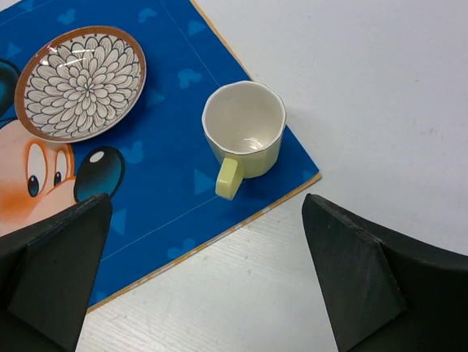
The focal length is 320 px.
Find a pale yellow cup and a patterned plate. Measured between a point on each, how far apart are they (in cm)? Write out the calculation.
Pale yellow cup: pixel (244, 117), depth ≈ 36.5 cm
Patterned plate: pixel (81, 84), depth ≈ 49.8 cm
Offset across the image ≈ 24.6 cm
Depth offset = 49.8 - 36.5 = 13.3 cm
Distance = sqrt(offset across the image^2 + depth offset^2) = sqrt(24.6^2 + 13.3^2) = 28.0 cm
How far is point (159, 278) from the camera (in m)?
0.378
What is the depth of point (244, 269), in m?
0.366
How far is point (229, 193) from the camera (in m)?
0.314
